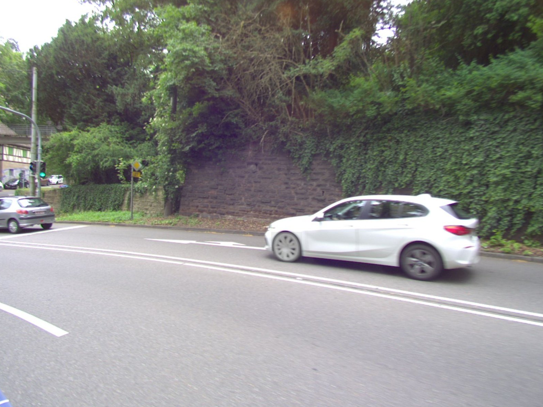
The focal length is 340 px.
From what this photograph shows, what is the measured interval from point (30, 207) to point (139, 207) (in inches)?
221

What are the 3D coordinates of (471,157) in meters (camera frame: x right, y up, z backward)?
(5.32, 1.21, -9.59)

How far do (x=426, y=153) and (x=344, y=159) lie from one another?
7.98 ft

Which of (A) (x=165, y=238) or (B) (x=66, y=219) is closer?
(A) (x=165, y=238)

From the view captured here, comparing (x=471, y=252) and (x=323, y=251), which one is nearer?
(x=471, y=252)

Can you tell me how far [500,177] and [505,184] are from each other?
0.68 feet

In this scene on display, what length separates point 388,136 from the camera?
10979mm

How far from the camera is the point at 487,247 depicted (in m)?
5.55

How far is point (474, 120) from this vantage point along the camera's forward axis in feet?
31.4

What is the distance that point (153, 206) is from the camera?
17088 millimetres

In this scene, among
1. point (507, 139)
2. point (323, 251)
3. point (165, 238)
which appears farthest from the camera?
point (165, 238)

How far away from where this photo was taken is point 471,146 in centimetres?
958

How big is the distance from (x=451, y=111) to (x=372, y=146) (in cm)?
233

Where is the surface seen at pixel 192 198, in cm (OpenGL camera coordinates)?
(-353, 22, -1505)

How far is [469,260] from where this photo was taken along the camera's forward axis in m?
5.71

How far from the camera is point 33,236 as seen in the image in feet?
38.6

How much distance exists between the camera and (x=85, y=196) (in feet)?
63.9

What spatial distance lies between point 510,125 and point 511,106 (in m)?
0.47

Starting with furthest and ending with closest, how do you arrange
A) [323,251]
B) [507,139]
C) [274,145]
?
[274,145] > [507,139] > [323,251]

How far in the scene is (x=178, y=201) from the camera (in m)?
16.3

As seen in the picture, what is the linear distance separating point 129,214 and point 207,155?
5281 mm

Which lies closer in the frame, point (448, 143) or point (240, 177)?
point (448, 143)

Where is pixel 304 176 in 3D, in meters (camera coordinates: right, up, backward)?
(1.19, 0.96, -12.73)
